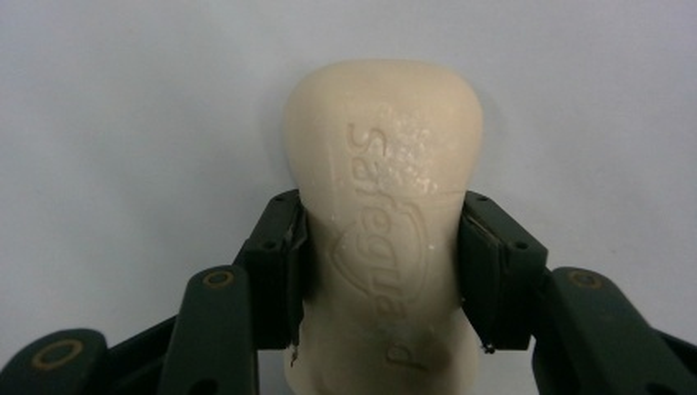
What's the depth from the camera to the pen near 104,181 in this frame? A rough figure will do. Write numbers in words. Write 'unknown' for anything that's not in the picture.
unknown
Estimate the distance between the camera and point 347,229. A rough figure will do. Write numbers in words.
Seventy-one millimetres
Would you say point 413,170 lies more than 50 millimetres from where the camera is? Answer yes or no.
Yes
